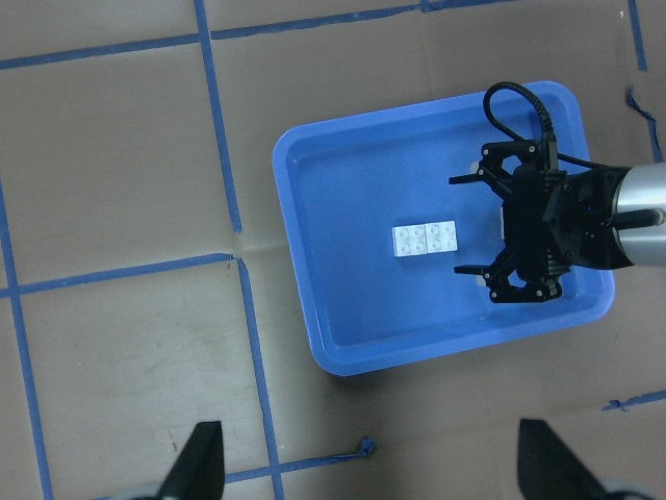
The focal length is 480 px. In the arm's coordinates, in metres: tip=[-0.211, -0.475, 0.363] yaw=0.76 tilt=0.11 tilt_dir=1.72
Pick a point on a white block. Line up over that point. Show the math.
White block: pixel (408, 236)
Spot straight below the gripper: (326, 299)
Error right in the picture ≈ 0.087 m
Error up in the picture ≈ 0.067 m
Picture right, in the arm's axes = (cos(yaw), sin(yaw)) = (cos(0.76), sin(0.76)) = (0.725, 0.689)
Picture up, in the arm's axes = (-sin(yaw), cos(yaw)) = (-0.689, 0.725)
Move = error right × picture right + error up × picture up = 0.087 × (0.725, 0.689) + 0.067 × (-0.689, 0.725) = (0.017, 0.109) m
Goal = tip + move = (-0.211, -0.475) + (0.017, 0.109) = (-0.194, -0.366) m
Length of the move = √(0.017² + 0.109²) = 0.110 m
Lined up before the move (within 0.02 m)? 0.110 ≥ 0.02, so no
